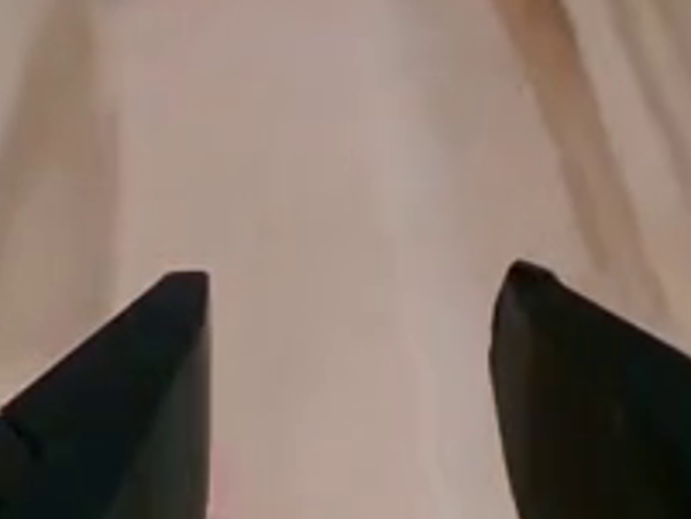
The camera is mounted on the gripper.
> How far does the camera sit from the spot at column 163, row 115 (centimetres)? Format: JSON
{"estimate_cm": 22.1}
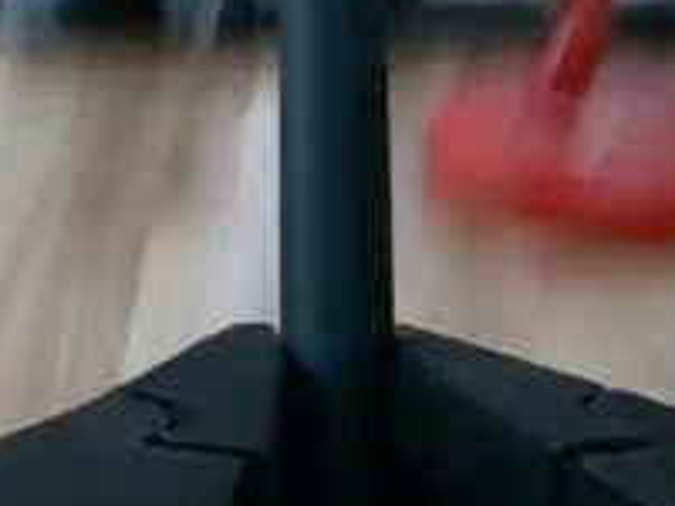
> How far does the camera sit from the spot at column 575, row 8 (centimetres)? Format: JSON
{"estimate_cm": 46.1}
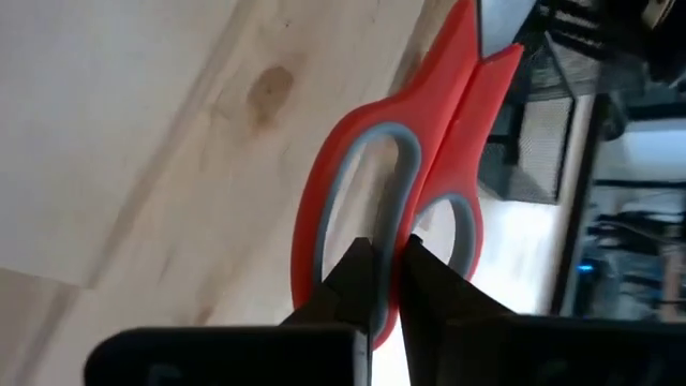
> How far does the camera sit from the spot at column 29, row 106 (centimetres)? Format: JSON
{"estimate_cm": 10.3}
